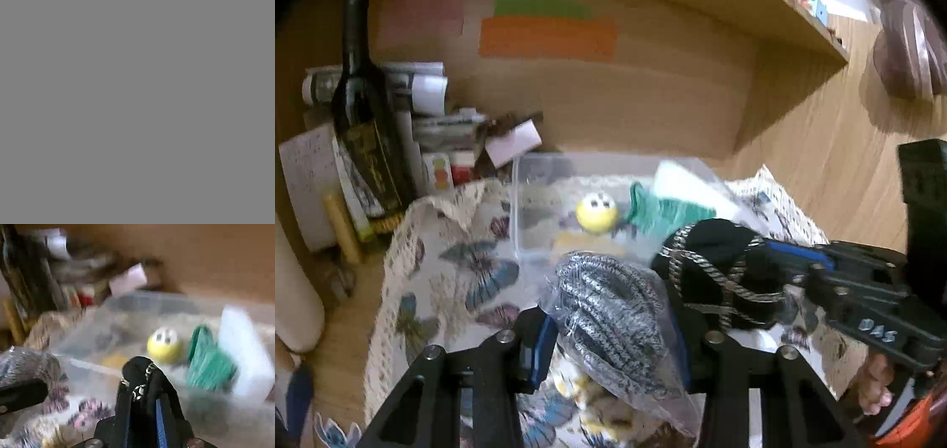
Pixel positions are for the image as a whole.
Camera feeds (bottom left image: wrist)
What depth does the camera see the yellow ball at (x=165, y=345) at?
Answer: 29.0cm.
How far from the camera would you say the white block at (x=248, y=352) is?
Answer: 19.0cm.
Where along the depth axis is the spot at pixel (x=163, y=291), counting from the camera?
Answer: 45.0cm.
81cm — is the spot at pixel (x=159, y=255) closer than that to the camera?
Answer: Yes.
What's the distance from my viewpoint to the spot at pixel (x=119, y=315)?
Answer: 37.5cm.
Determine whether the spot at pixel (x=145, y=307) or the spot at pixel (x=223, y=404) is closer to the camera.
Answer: The spot at pixel (x=223, y=404).
